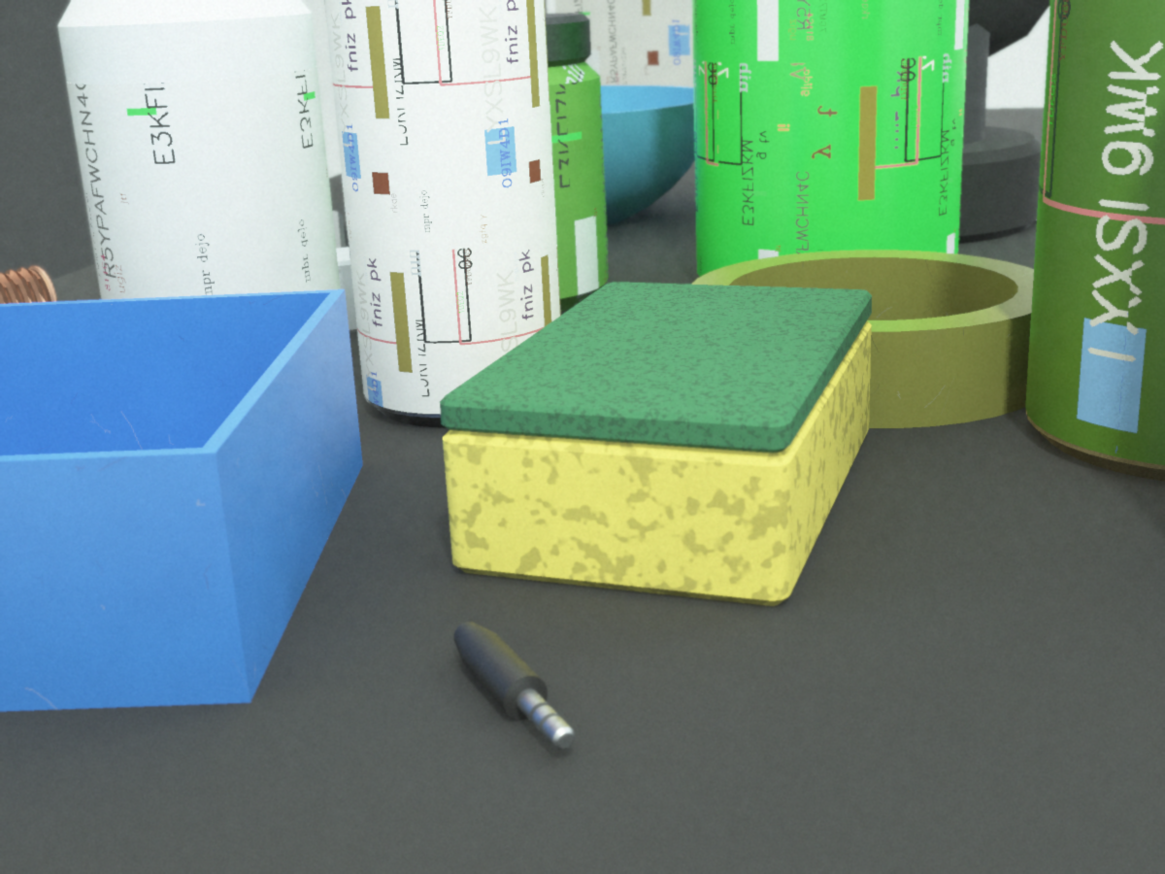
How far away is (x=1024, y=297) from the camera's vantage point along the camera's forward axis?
1.144 ft

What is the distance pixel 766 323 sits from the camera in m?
0.292

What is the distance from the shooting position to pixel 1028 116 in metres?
0.932

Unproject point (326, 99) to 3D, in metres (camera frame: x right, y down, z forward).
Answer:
(-0.832, -1.098, 4.480)

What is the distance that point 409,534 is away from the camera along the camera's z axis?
0.282 meters

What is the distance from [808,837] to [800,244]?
0.282 m

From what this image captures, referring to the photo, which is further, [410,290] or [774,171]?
[774,171]

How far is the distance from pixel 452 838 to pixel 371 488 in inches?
5.36

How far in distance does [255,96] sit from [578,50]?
0.402 feet

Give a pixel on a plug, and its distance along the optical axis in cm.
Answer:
[510, 682], 20.8 cm

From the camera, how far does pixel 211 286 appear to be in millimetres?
364

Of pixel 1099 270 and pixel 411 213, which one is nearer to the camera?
pixel 1099 270

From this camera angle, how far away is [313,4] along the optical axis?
4390 mm

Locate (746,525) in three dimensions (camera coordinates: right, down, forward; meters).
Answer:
(0.028, 0.015, 0.238)

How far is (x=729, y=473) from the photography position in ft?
0.773

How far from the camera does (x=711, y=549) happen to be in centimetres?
24.1

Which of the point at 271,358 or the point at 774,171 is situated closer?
the point at 271,358

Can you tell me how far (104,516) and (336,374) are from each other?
9.4 cm
